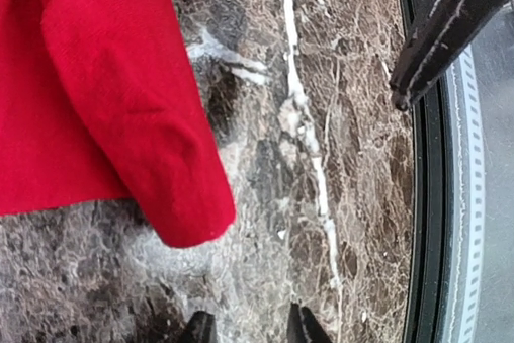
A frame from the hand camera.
the red sock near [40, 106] left or right of hand = left
the red sock observed depth = 8.3 centimetres
